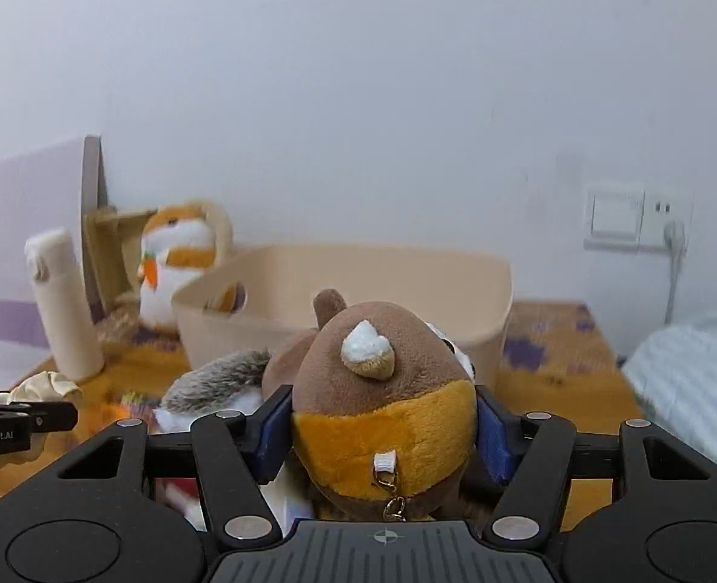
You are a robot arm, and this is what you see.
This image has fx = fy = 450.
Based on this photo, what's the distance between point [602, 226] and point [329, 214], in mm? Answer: Approximately 394mm.
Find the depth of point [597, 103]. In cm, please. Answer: Approximately 51.1cm.
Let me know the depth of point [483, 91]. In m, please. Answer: Approximately 0.543m.
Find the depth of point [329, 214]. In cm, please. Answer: Approximately 65.3cm.
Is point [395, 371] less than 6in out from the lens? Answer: Yes.
